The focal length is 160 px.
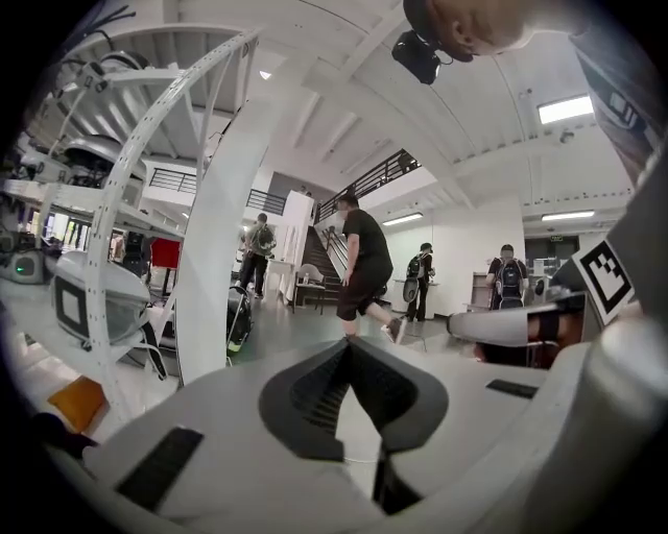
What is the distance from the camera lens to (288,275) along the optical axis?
8.445 ft

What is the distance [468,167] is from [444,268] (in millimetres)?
1929

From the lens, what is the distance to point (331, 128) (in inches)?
165.71

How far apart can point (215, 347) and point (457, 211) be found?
3964 millimetres

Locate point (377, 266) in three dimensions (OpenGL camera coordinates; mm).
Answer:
(271, -23, -1203)

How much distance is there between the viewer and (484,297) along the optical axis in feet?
6.691

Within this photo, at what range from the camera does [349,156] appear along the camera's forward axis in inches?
211.18

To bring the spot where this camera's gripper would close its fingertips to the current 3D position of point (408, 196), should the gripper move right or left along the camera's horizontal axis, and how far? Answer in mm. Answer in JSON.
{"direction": "right", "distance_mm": 1237}

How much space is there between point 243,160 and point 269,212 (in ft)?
17.766

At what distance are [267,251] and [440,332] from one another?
299.8 centimetres

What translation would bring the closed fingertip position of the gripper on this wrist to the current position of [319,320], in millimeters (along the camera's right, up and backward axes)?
(-295, -678, -1810)

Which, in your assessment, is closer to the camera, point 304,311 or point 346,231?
point 346,231

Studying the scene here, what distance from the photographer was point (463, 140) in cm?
133.0

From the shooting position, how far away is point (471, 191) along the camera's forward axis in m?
2.216

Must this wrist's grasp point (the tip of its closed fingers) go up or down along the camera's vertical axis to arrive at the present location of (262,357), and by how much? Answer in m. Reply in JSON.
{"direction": "down", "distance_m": 0.565}

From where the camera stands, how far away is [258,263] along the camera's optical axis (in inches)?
102.87

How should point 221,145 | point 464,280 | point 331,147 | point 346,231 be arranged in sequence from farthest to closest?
point 331,147, point 464,280, point 346,231, point 221,145

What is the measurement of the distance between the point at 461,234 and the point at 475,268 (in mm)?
729

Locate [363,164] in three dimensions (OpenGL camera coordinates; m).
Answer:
(0.842, 3.953, -5.607)

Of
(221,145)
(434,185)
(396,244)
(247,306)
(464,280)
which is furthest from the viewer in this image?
(396,244)

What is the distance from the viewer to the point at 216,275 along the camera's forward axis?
598mm

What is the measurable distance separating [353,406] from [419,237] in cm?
350.7

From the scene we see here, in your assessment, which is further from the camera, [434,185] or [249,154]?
[434,185]

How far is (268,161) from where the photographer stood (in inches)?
201.57

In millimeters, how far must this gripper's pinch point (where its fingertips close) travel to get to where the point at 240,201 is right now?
837

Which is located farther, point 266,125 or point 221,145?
point 266,125

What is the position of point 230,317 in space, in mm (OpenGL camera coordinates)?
(-700, -339, -829)
